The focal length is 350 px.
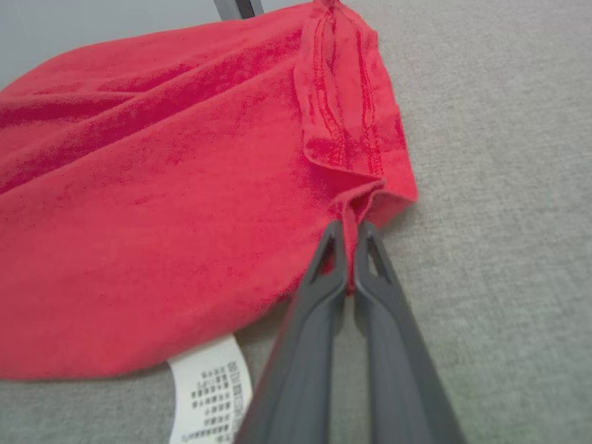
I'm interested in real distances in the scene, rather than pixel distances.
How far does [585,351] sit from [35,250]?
0.207 m

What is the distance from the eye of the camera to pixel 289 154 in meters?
0.165

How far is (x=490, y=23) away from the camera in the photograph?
0.212m

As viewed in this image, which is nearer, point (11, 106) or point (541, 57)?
point (541, 57)

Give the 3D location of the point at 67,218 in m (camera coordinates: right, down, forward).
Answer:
(-0.099, -0.001, 0.171)

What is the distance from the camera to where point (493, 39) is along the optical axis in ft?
0.649

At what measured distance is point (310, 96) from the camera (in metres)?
0.179

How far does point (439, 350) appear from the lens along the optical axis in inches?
3.75

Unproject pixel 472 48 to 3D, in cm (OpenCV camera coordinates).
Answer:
(10.3, -10.2, 19.4)

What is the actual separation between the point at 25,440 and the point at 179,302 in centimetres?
6.1

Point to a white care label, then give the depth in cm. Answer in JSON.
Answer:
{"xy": [207, 397], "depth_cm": 10.8}

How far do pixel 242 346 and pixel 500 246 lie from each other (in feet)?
0.308

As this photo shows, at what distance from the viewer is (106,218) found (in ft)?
0.545

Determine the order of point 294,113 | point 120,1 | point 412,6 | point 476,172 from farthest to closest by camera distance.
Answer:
point 120,1
point 412,6
point 294,113
point 476,172

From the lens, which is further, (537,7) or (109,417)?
(537,7)

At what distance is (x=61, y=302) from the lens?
5.72 inches

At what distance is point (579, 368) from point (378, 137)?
0.115 metres

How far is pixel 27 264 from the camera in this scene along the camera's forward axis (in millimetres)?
160
